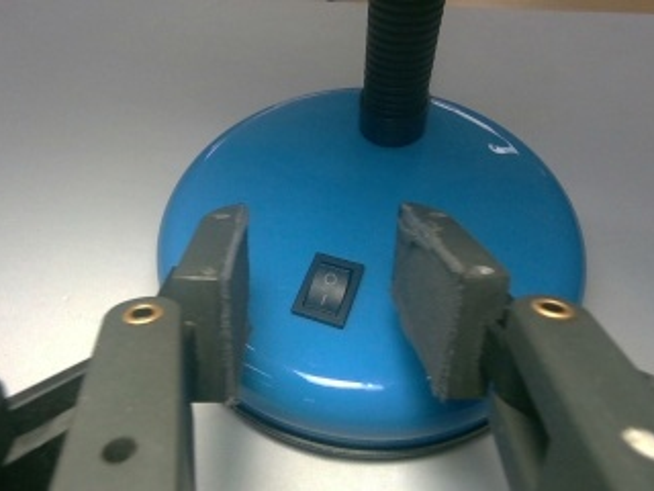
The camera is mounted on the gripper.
true width of the black rocker switch at x=328, y=291:
1.4 cm
depth to the black rocker switch at x=328, y=291:
12.4 cm
